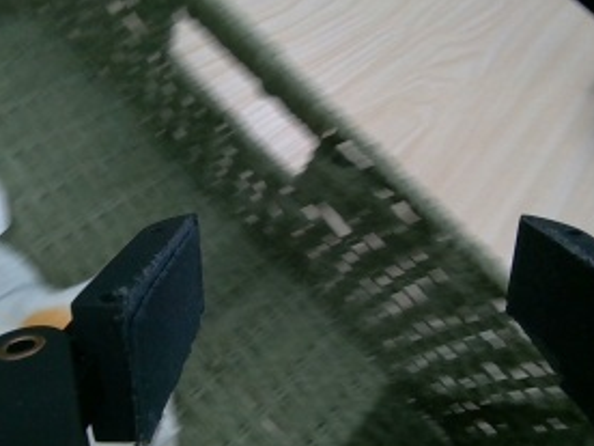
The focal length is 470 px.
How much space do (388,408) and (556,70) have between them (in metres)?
0.386

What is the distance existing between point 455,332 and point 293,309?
89 mm

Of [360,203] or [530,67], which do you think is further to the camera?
[530,67]

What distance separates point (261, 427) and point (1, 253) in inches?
5.31

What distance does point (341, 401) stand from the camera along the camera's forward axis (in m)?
0.234

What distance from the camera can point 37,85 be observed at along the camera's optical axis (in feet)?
0.859

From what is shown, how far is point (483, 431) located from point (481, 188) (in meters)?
0.179

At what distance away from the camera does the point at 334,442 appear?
0.738ft

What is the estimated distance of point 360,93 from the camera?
0.344 metres

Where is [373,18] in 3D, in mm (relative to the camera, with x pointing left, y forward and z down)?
(-65, 393, -175)

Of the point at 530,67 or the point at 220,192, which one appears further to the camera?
the point at 530,67

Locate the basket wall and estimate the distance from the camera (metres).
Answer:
(364,259), 0.200 metres

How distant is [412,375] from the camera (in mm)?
233

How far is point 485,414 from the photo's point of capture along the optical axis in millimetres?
209

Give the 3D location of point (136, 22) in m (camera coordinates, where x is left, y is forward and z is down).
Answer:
(0.072, 0.211, -0.090)

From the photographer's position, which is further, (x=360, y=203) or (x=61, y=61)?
(x=61, y=61)

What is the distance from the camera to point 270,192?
0.220 m

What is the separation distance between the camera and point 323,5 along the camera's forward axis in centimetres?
37.9
